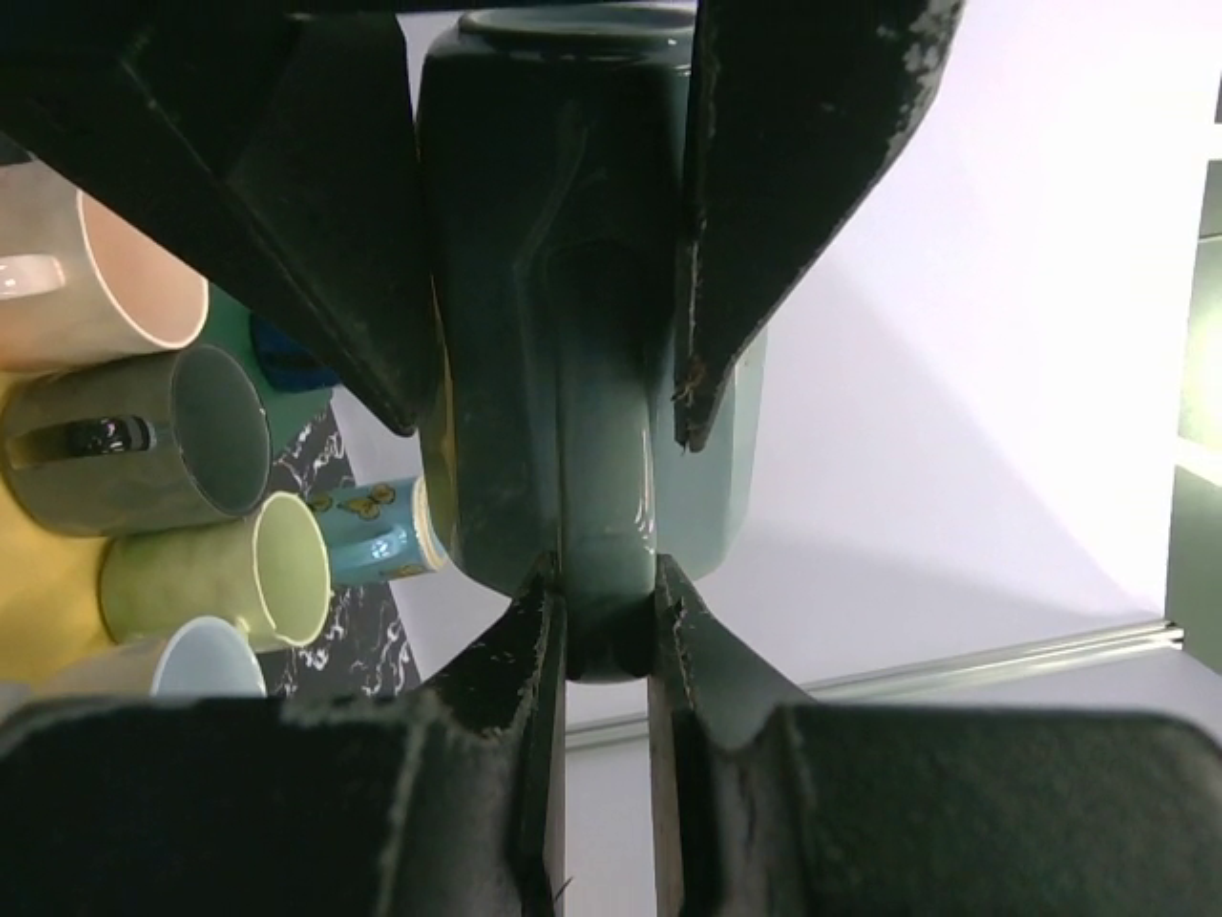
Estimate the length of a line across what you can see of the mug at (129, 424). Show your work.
Actual size ≈ 8.0 cm
Edge pixels: (118, 362), (149, 529)
Size in the image = √((149 - 118)² + (529 - 362)²) = 170 px
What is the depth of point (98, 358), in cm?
32.9
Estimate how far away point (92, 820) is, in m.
0.03
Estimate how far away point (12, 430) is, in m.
0.34
